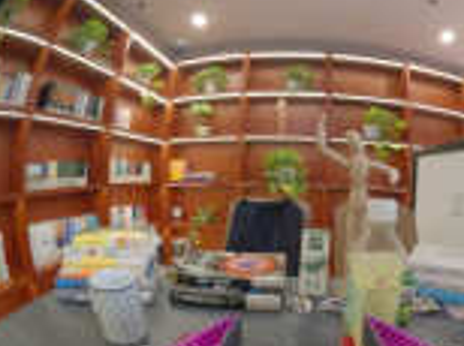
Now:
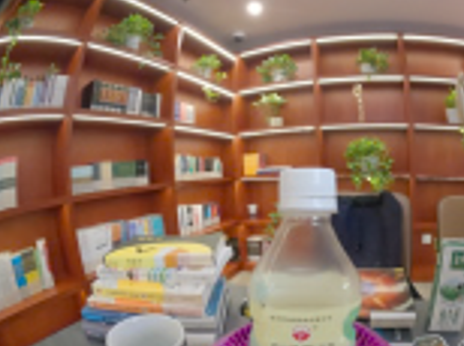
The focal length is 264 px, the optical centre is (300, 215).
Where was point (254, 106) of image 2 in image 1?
[185, 115]
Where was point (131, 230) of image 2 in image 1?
[70, 228]
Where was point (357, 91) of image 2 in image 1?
[280, 105]
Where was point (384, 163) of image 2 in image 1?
[299, 173]
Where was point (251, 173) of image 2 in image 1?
[176, 178]
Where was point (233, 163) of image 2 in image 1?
[161, 169]
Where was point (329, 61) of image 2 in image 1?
[259, 75]
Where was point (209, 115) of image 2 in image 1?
[143, 121]
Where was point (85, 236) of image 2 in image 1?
[35, 231]
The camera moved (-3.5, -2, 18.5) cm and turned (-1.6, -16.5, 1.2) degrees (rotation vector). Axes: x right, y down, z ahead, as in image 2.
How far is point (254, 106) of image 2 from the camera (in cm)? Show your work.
Same point in image 1: (185, 115)
Lens distortion: too large to triangulate
Estimated depth ≈ 250.8 cm
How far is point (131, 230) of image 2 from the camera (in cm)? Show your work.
Same point in image 1: (70, 228)
Lens distortion: too large to triangulate
Estimated depth ≈ 140.0 cm
